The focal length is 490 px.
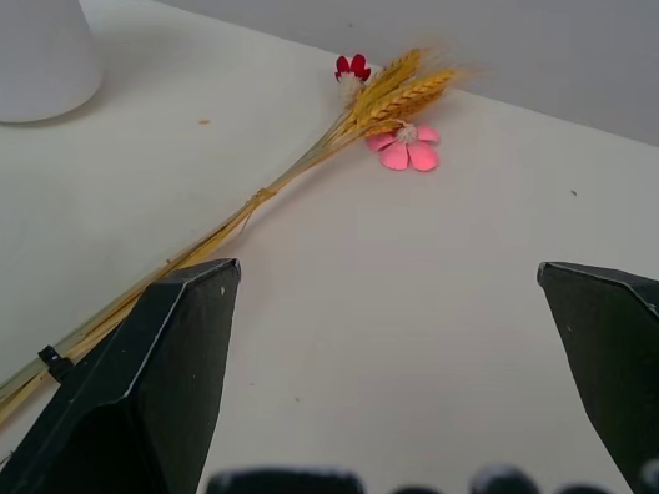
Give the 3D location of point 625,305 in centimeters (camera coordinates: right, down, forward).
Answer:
(4.5, 0.9, 7.3)

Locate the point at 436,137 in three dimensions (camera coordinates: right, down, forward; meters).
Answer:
(0.071, -0.072, 0.320)

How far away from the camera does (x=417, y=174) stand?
304 millimetres

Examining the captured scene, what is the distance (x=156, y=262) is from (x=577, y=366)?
204 millimetres

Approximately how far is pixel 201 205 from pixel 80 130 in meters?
0.09

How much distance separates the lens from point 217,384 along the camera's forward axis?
0.09 meters

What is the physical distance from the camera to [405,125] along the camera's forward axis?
0.30m

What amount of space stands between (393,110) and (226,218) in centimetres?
12.2

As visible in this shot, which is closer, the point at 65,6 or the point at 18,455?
the point at 18,455

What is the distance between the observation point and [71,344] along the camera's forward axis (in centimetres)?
21.4

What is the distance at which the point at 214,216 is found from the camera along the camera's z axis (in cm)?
26.4

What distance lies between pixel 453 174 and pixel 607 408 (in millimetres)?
244

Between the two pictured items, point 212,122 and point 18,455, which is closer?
point 18,455

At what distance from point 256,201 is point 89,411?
21.7cm

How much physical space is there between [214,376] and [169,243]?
0.18m

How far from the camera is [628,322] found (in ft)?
0.24

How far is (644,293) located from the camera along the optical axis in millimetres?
71

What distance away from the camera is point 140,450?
6.2cm

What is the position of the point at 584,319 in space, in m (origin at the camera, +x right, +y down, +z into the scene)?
(0.045, 0.013, 0.086)

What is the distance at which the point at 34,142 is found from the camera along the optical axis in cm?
28.2
